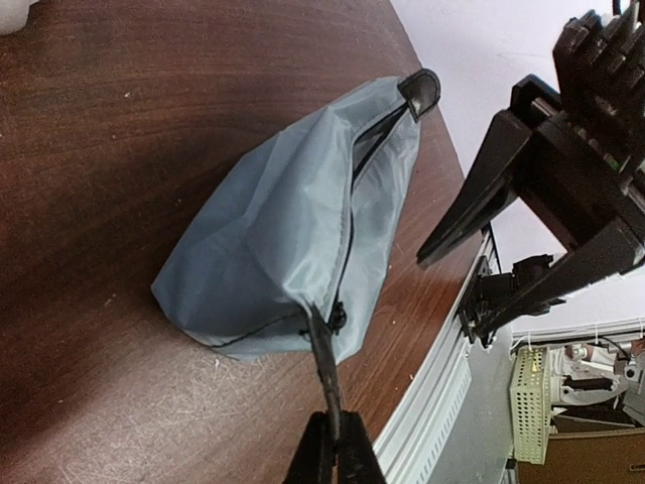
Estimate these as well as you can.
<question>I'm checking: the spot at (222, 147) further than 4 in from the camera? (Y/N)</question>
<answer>Y</answer>
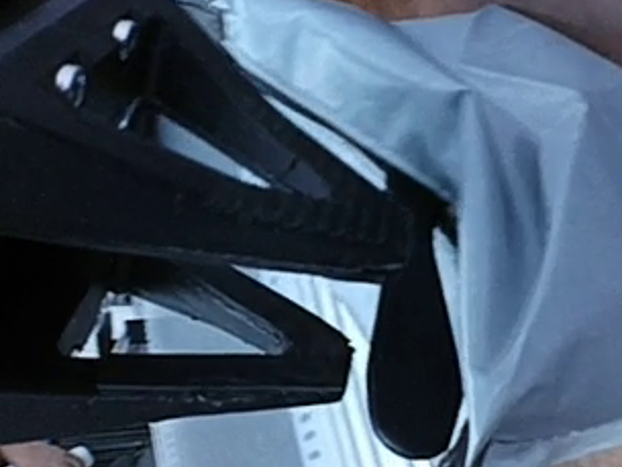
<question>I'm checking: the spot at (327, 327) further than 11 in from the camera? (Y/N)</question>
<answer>N</answer>
